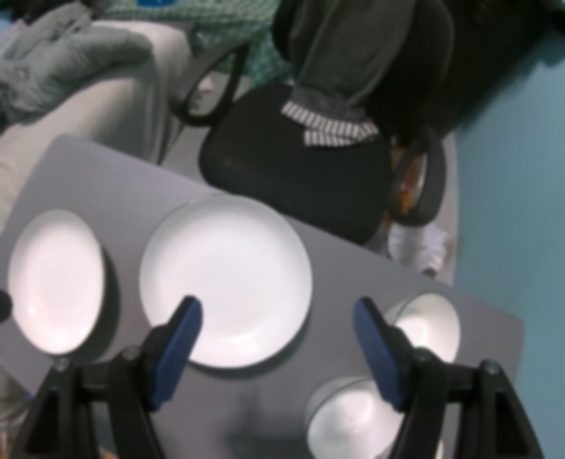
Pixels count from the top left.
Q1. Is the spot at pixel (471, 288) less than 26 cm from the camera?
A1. No.

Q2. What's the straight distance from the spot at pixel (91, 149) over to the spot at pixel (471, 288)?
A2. 89.2 cm.

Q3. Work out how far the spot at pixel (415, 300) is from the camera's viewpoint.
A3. 26.1 cm.

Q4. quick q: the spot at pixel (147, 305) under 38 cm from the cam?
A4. Yes.

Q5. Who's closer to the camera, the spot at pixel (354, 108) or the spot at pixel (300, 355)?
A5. The spot at pixel (300, 355).

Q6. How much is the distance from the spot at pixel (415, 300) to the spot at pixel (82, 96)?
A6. 100.4 cm.

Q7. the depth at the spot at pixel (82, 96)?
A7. 56.9 cm.

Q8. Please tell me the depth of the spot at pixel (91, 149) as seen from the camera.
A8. 28.5 cm.

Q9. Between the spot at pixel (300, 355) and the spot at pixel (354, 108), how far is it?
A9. 61.7 cm.

